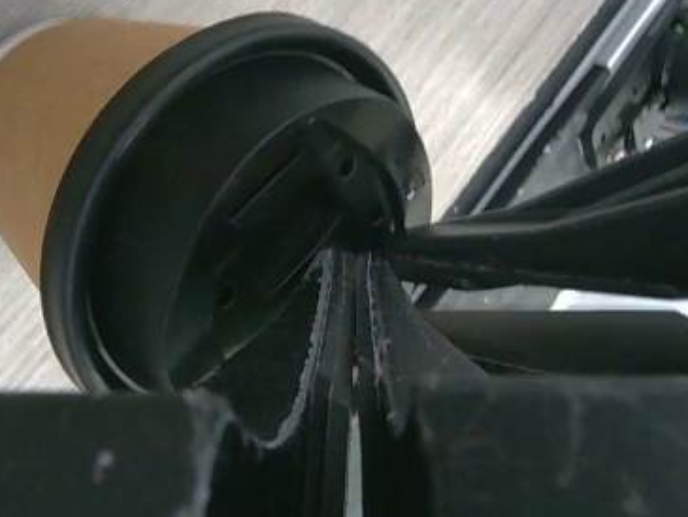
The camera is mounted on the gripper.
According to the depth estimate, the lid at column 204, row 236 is 0.120m from the camera.
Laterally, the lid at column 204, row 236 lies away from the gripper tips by 0.023m left.
